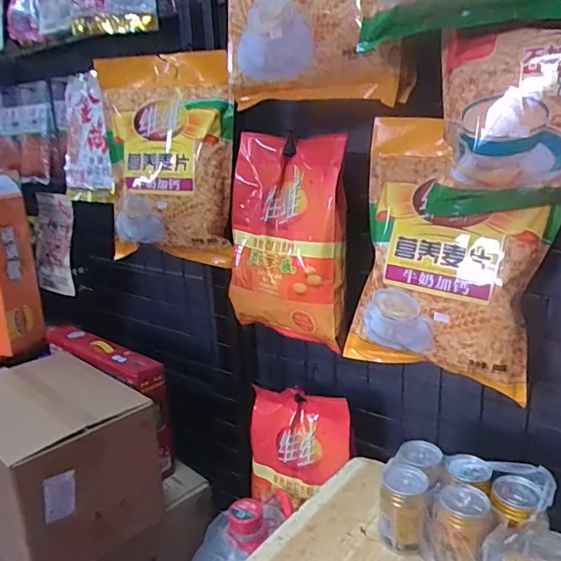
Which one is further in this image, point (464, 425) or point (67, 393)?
point (67, 393)

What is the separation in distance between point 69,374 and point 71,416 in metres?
0.10

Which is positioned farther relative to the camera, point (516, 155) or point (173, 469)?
point (173, 469)

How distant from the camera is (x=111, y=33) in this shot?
102.9 cm

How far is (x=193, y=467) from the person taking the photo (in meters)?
1.17

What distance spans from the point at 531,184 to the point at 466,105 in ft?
0.40

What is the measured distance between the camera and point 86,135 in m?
1.14

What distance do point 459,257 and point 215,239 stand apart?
45.8cm

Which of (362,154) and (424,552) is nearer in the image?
(424,552)

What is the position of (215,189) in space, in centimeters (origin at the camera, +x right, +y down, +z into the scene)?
(-12.1, -16.8, 94.5)

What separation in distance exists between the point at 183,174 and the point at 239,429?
59.4 centimetres

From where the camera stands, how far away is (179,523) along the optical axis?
1073mm

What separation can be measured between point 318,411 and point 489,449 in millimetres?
305

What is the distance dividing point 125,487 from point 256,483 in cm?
25.9

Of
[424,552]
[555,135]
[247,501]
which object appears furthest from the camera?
[247,501]

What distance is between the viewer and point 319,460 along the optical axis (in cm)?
96.8

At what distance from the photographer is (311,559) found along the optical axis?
2.172ft

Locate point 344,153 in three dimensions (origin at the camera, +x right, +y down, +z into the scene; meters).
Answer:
(0.102, -0.202, 0.815)

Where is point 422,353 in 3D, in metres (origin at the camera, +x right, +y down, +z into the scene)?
(0.209, 0.108, 0.753)

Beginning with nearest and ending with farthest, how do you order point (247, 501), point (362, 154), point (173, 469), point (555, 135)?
point (555, 135)
point (362, 154)
point (247, 501)
point (173, 469)

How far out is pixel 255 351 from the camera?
1123 millimetres

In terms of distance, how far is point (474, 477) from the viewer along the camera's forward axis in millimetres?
678

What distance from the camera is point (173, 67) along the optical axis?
94.6 cm
